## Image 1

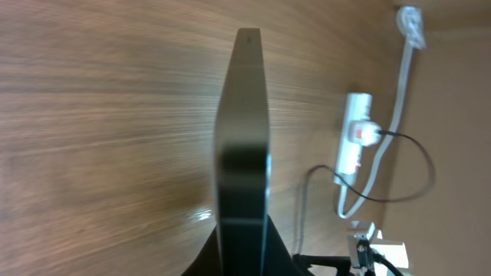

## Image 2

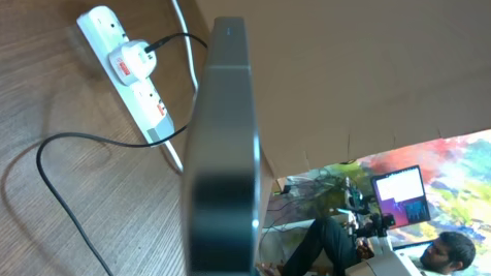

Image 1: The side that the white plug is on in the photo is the right.
